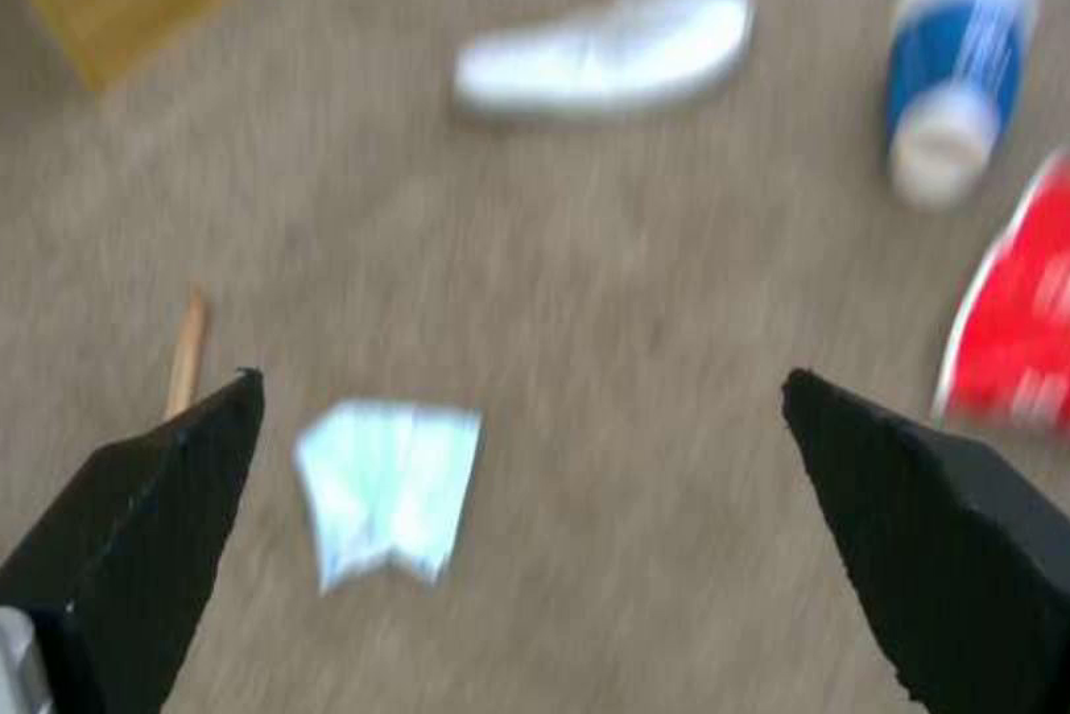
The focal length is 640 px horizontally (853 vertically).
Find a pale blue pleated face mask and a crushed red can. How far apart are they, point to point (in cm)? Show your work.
Pale blue pleated face mask: at (384, 467), depth ≈ 46.3 cm
Crushed red can: at (1027, 353), depth ≈ 37.9 cm
Gap across the image ≈ 40.0 cm
Depth gap = 46.3 - 37.9 = 8.4 cm
Total distance = √(gap across the image² + depth gap²) = √(40.0² + 8.4²) = 40.9 cm
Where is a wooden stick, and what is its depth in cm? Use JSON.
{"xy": [186, 362], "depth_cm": 55.3}
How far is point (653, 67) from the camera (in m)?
0.57
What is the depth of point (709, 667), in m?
0.38
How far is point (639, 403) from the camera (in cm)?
46.2
